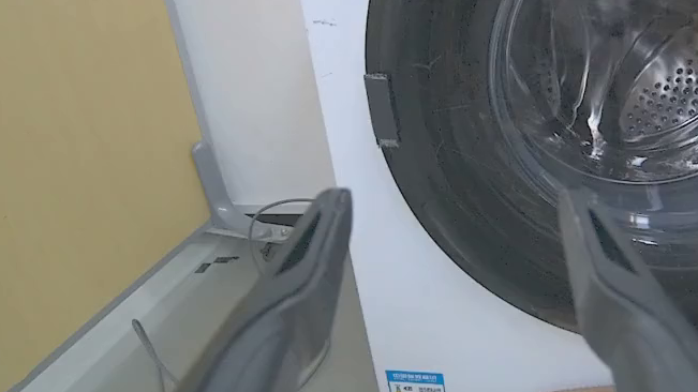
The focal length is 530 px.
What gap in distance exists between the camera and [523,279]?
0.46 m

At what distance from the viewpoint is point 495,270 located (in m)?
0.47

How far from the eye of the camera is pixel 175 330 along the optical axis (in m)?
1.05

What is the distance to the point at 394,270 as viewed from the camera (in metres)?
0.55

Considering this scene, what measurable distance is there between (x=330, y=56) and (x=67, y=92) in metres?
0.63

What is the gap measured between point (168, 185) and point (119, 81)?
221 millimetres

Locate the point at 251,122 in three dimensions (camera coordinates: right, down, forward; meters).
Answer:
(-0.201, -0.157, 1.177)

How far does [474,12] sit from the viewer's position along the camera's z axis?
39.6cm

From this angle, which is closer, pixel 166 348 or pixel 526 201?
pixel 526 201

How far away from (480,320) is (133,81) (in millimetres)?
789

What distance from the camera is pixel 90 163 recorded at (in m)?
0.97

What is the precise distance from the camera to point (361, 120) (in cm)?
47.3

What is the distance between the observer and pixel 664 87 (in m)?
0.41

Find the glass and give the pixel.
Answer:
(697, 88)

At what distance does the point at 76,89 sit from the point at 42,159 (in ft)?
0.41

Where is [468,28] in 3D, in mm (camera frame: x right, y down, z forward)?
(92, -133, 403)

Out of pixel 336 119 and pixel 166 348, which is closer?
pixel 336 119

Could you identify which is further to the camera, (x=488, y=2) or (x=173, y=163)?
(x=173, y=163)
